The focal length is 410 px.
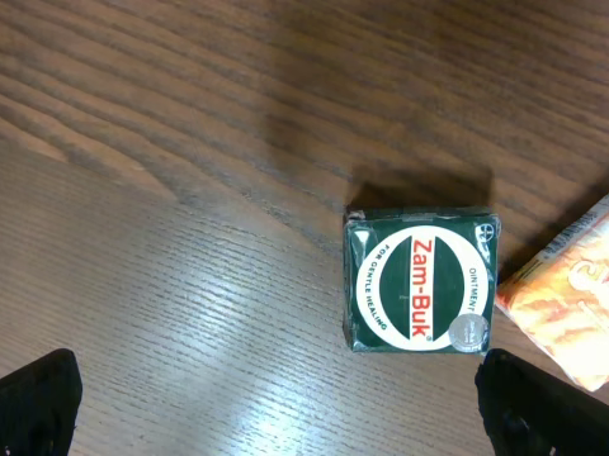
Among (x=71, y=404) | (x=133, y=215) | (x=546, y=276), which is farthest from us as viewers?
(x=133, y=215)

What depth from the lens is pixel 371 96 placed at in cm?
19.0

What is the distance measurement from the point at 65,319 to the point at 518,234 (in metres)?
0.24

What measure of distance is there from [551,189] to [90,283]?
23.2 centimetres

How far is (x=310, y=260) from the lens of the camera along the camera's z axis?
0.673 ft

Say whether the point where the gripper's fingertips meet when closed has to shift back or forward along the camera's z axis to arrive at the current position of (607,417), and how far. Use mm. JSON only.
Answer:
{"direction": "back", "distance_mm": 27}

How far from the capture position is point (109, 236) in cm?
20.7

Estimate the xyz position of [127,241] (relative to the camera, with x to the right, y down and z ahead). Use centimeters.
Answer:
(-9.2, 0.7, 20.7)

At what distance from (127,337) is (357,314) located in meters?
0.13

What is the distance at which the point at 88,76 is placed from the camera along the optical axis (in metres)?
0.19

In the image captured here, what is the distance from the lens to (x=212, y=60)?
189 mm

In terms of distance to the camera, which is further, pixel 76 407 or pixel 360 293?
pixel 360 293

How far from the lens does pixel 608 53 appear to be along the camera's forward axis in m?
0.18

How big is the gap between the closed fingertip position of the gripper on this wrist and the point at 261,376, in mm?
132

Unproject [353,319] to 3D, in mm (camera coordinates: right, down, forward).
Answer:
(21, 41, 184)

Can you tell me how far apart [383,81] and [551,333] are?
0.13 meters

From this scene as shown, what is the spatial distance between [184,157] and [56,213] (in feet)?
0.25

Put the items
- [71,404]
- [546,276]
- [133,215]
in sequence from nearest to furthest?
[71,404], [546,276], [133,215]

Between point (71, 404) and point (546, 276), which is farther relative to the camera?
point (546, 276)

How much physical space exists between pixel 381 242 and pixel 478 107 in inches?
3.02

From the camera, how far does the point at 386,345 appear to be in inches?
7.23

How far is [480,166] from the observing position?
0.636 ft

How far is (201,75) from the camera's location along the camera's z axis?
19.0 cm

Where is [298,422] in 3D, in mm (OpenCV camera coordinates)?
(-3, 105, 222)

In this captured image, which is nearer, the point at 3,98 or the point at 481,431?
the point at 3,98

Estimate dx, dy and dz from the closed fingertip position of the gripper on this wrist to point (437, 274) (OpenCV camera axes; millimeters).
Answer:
(63, -14, 83)

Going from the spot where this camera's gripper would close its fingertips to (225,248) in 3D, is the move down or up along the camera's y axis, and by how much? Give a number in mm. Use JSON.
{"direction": "up", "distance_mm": 23}
